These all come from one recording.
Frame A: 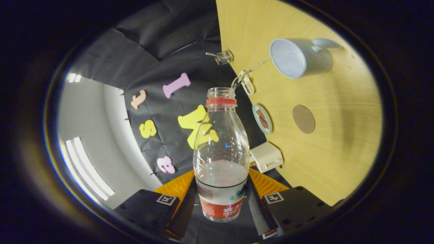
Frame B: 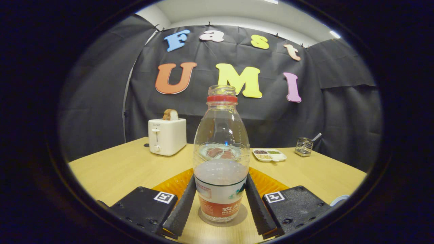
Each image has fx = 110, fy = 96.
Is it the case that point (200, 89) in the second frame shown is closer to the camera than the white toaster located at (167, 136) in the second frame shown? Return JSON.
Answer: {"result": false}
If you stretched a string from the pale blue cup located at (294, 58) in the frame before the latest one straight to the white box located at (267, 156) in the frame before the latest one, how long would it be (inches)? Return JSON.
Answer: {"result_in": 20.2}
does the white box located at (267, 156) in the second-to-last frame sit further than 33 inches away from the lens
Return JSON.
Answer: {"result": false}
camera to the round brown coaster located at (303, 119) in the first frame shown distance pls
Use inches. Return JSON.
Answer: {"result_in": 9.6}
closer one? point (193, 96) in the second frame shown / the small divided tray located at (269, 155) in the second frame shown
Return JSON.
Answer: {"result": "small divided tray located at (269, 155) in the second frame shown"}
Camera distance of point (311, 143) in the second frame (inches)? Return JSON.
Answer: {"result_in": 17.3}
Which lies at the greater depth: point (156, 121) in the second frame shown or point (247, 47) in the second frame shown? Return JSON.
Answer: {"result": "point (247, 47) in the second frame shown"}
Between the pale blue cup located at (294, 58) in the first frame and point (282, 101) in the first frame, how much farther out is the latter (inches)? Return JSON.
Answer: {"result_in": 7.4}
